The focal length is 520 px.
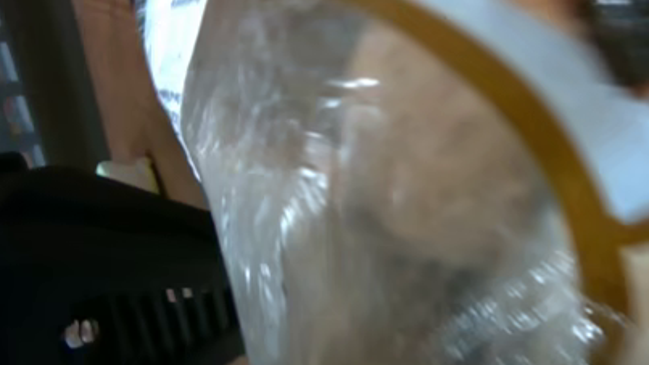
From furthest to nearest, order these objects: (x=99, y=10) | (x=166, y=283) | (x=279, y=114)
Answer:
(x=99, y=10)
(x=166, y=283)
(x=279, y=114)

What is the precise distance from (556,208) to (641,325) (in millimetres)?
19

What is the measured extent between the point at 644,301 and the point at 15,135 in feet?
1.433

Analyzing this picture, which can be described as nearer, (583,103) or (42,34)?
(583,103)

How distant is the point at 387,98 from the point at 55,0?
0.388 meters

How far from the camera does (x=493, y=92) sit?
0.073 metres

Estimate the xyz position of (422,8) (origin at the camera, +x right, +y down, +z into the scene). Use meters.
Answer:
(0.015, -0.027, 0.080)

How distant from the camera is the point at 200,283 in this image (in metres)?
0.141

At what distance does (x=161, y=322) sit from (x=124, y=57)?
6.76 inches

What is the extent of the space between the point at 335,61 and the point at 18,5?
1.249 ft

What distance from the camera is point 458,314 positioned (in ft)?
0.263

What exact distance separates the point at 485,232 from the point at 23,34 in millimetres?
413

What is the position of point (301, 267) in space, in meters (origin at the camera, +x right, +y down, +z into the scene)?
(-0.004, 0.016, 0.097)

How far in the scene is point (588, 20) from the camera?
0.203ft

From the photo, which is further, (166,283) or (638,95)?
(166,283)

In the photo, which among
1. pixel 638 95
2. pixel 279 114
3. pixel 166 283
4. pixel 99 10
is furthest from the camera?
pixel 99 10

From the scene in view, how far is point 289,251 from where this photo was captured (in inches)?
3.88

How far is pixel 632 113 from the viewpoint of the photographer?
59 millimetres

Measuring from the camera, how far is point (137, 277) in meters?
0.133

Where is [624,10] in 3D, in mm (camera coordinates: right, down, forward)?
(36, -21, 59)

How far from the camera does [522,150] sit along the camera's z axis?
7.1 centimetres

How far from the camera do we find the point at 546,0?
65 millimetres

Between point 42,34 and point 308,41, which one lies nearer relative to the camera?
point 308,41
